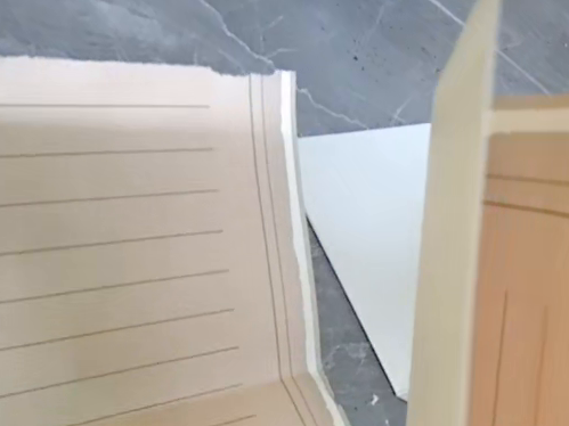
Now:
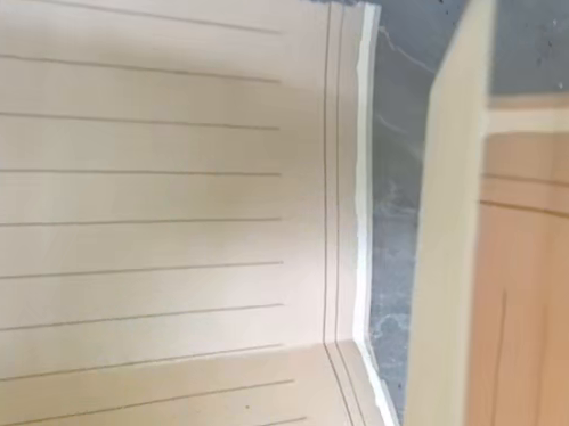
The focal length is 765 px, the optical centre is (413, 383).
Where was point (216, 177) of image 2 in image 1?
[164, 240]
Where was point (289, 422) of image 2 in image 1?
out of view
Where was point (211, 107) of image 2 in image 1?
[153, 179]
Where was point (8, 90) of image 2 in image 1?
out of view
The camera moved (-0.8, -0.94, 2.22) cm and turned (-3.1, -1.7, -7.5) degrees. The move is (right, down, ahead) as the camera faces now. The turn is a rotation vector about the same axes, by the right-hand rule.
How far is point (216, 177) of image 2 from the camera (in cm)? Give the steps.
Same point in image 1: (164, 240)
Lens distortion: small, but non-square pixels can throw off triangulation
Depth by eye ≈ 21.4 cm
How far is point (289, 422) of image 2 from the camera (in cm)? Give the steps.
Same point in image 1: out of view, so can't triangulate
Depth by eye ≈ 22.9 cm
